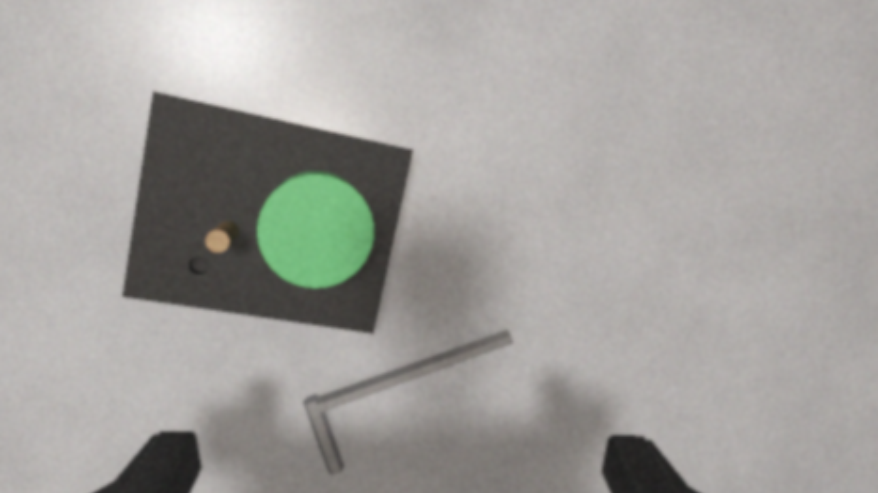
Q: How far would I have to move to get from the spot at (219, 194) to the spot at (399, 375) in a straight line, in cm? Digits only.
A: 9.3
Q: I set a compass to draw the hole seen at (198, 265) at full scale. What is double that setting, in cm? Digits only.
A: 0.6
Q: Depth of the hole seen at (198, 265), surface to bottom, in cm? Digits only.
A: 0.4
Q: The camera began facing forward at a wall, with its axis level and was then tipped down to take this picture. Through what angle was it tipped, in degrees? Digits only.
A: 72
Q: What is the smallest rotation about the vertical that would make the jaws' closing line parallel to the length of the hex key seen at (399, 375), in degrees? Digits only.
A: 17
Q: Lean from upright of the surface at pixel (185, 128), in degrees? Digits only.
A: 90
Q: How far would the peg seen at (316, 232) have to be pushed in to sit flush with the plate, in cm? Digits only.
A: 2.3
